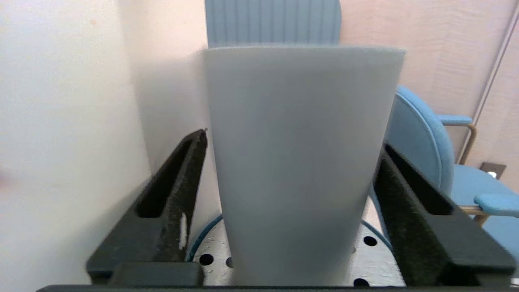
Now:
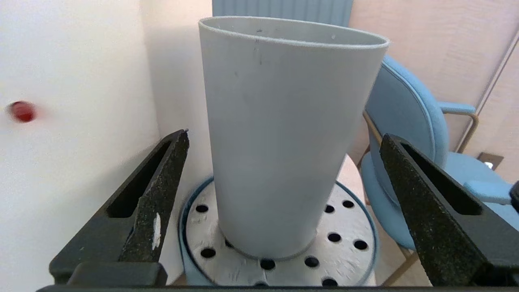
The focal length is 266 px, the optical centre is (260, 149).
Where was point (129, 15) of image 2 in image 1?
[113, 49]
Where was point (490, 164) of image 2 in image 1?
[494, 174]
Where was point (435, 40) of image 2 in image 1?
[425, 56]
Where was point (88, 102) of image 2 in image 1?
[65, 154]
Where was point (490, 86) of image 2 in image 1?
[483, 96]
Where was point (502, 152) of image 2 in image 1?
[503, 160]
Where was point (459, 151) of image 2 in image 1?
[460, 162]
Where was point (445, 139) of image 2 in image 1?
[450, 153]
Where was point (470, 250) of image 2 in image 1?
on the gripper
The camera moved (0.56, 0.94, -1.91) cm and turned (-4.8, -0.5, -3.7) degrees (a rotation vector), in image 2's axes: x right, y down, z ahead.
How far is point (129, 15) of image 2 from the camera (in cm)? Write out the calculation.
In image 1: (113, 49)
Lens distortion: small
With the camera's turn undone = (113, 49) rotated by (4.8, 0.5, 3.7) degrees = (118, 14)
Parallax in x = 118 − 129 = -11 px
Pixels from centre = 118 − 260 = -142 px
Depth = (focal length × move right − pixels from centre × move ahead) ÷ parallax = (266 × 0.56 − (-142) × (-1.91)) ÷ (-11) = (148.96 − 271.22) ÷ (-11) = -122.26 ÷ (-11) = 11.1 cm
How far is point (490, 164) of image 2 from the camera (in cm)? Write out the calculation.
In image 1: (494, 174)
Lens distortion: small
With the camera's turn undone = (494, 174) rotated by (4.8, 0.5, 3.7) degrees = (495, 167)
Parallax in x = 495 − 490 = 5 px, too small to triangulate
Depth ≈ 124.2 cm
